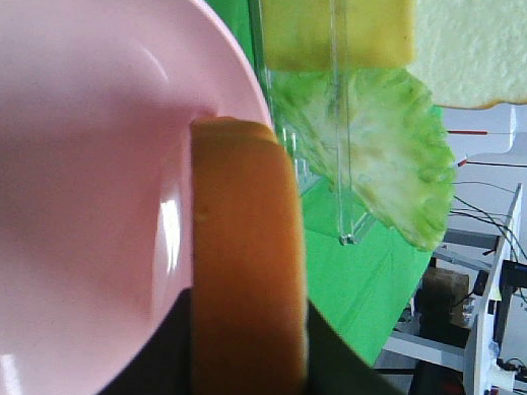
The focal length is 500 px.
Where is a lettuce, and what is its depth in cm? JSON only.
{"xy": [401, 171], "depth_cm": 22.4}
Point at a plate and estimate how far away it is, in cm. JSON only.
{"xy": [63, 82], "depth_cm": 15.0}
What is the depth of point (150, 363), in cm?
8.4
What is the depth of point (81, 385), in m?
0.175
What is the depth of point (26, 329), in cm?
15.5
